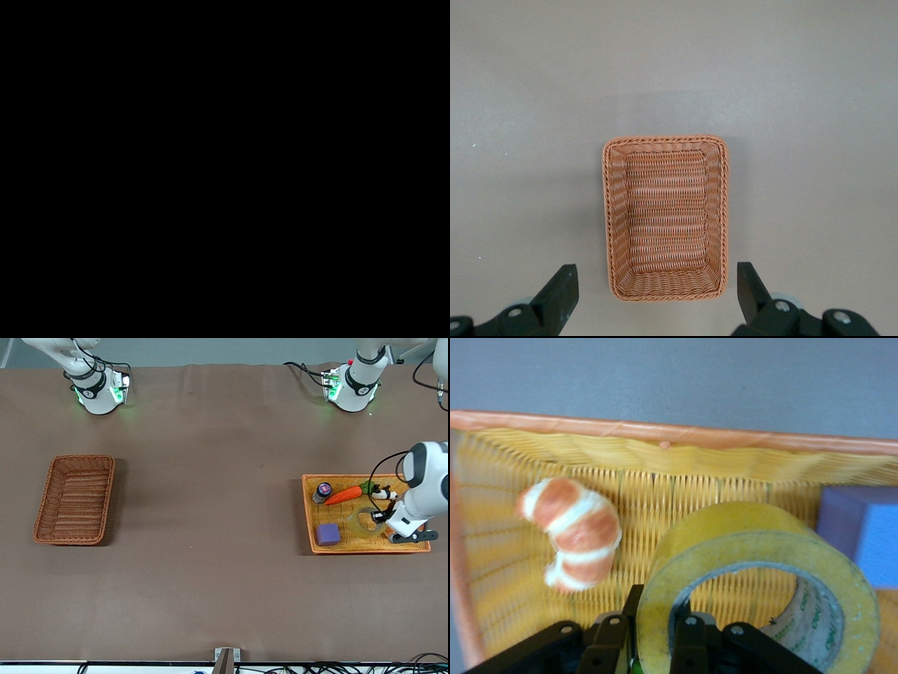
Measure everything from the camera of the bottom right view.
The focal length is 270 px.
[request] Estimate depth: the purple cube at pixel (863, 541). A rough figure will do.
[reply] 18cm.
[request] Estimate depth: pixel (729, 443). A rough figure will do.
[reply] 18cm.
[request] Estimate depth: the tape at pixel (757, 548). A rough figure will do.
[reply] 11cm.
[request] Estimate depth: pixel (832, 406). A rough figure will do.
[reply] 22cm.
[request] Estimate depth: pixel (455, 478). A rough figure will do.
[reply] 20cm.
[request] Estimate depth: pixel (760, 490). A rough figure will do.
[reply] 24cm.
